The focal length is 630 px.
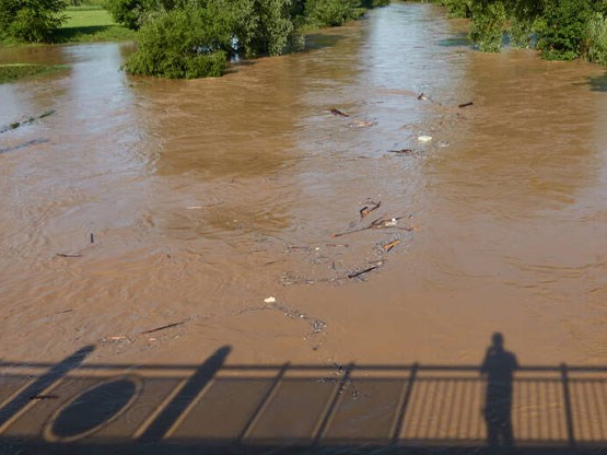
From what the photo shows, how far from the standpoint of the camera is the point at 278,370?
250 inches

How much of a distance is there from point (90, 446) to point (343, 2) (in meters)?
51.3

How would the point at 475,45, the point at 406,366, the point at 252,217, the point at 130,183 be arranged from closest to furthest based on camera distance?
the point at 406,366 → the point at 252,217 → the point at 130,183 → the point at 475,45

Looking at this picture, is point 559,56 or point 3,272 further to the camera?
point 559,56

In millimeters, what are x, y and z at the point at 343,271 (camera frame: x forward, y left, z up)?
(8344, -538, -586)

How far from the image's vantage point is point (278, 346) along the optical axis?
6761mm

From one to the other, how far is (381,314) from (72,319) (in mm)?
3623

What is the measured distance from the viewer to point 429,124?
634 inches

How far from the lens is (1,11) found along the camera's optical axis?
130 feet

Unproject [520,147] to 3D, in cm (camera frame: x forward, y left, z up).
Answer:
(1382, -481, 179)

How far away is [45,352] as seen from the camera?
22.7 ft

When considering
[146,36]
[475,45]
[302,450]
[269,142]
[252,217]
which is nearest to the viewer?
[302,450]

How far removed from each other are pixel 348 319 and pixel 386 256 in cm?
179

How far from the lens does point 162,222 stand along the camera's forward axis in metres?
10.4

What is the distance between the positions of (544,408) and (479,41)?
87.7 feet

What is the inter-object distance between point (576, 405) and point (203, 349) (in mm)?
3733

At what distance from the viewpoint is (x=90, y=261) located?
9.02 metres

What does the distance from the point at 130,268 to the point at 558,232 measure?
6217 millimetres

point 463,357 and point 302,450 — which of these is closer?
point 302,450

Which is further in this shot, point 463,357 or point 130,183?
point 130,183

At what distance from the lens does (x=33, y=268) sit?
894 cm

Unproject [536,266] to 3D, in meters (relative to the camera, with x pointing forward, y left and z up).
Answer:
(8.25, -3.09, -0.51)

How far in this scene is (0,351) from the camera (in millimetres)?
6988
